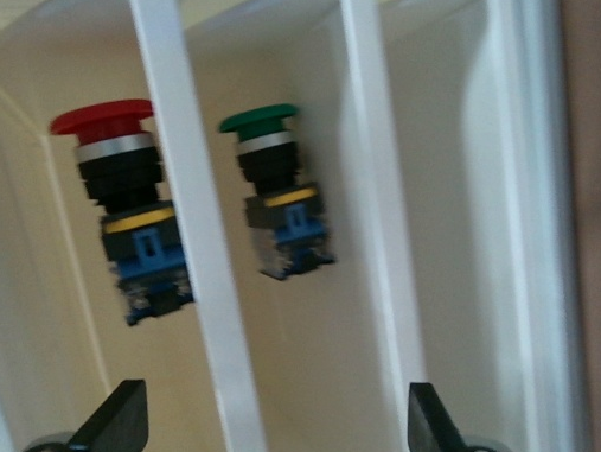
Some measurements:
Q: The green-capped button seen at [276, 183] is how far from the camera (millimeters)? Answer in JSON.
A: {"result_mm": 211}
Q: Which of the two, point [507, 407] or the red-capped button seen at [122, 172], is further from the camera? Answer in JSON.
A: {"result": "point [507, 407]"}
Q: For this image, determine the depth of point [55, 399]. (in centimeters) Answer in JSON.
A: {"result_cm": 19.0}
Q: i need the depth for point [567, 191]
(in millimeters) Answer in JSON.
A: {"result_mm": 190}
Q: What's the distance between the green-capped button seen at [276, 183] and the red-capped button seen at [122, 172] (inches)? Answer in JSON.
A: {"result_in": 2.8}
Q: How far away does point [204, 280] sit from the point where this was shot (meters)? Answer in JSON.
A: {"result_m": 0.139}
